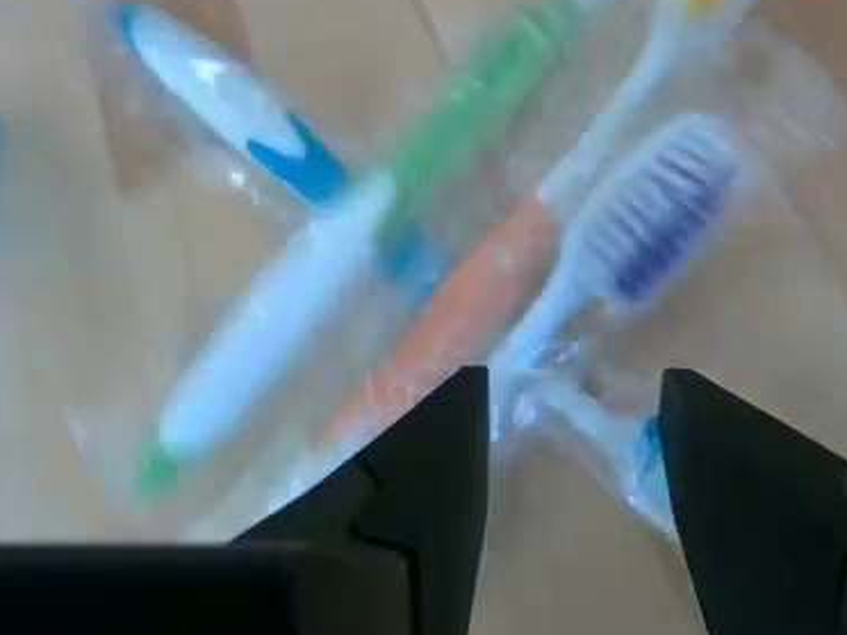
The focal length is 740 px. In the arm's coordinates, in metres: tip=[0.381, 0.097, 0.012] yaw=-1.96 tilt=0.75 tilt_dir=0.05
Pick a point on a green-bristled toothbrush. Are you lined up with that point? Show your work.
Green-bristled toothbrush: at (294, 299)
Spot straight below the gripper: (614, 413)
Gap right in the image ≈ -0.064 m
Gap up in the image ≈ 0.025 m
Image right, in the arm's axes = (cos(yaw), sin(yaw)) = (cos(-1.96), sin(-1.96)) = (-0.379, -0.925)
Image up, in the arm's axes = (-sin(yaw), cos(yaw)) = (0.925, -0.379)
Move = gap right × image right + gap up × image up = -0.064 × (-0.379, -0.925) + 0.025 × (0.925, -0.379) = (0.047, 0.050) m
New position = tip + move = (0.381, 0.097) + (0.047, 0.050) = (0.428, 0.147) m
Distance to move = √(0.047² + 0.050²) = 0.069 m
Lined up (within 0.02 m)? 0.069 ≥ 0.02, so no
